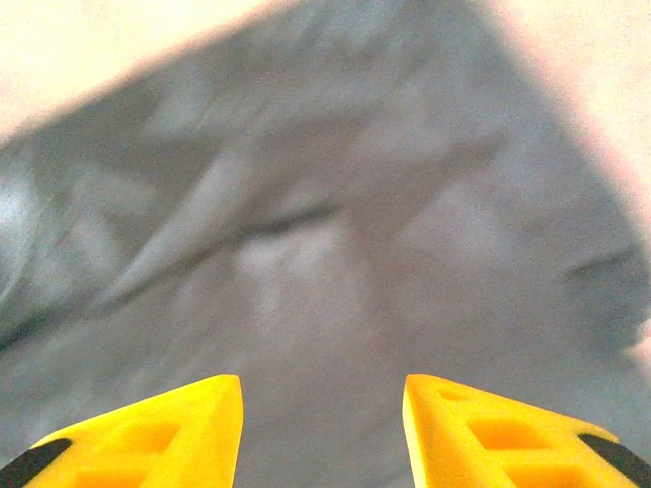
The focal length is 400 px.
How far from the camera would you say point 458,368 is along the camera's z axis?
223 millimetres

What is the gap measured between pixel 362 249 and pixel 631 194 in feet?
0.51

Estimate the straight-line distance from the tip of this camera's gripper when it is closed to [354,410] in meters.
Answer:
0.14

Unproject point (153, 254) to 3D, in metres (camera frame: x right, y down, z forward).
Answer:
(-0.072, 0.004, 0.173)

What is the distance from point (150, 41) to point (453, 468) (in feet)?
0.55

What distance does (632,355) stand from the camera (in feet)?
0.82

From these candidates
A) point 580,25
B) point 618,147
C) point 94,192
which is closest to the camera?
point 94,192

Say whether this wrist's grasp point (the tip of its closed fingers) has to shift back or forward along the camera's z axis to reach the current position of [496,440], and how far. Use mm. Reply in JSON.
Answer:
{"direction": "back", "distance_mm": 21}

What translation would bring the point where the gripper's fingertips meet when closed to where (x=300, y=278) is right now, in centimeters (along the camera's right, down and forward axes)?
(-1.0, -2.0, 9.7)

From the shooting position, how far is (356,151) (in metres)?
0.18

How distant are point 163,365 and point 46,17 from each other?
0.15 metres

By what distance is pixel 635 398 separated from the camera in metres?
0.26

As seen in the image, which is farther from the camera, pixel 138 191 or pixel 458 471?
pixel 138 191

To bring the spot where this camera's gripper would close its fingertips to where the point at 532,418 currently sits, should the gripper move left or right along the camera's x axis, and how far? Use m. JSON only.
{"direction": "right", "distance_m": 0.036}

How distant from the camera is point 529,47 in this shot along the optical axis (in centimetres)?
18.2

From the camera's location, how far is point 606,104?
0.20m

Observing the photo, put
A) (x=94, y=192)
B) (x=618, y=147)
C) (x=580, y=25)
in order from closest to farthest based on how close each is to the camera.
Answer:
1. (x=94, y=192)
2. (x=580, y=25)
3. (x=618, y=147)

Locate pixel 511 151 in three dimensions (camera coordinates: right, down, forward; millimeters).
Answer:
(94, -46, 194)

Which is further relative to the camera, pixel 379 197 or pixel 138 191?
pixel 379 197

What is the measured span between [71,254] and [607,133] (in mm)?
261

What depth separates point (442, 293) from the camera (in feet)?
0.68

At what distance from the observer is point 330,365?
0.674 ft

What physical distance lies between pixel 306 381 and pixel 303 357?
0.048 feet

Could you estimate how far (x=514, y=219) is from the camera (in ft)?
0.67

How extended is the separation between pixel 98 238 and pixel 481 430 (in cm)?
15.9

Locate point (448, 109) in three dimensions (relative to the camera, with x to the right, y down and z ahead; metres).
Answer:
(0.059, -0.062, 0.182)
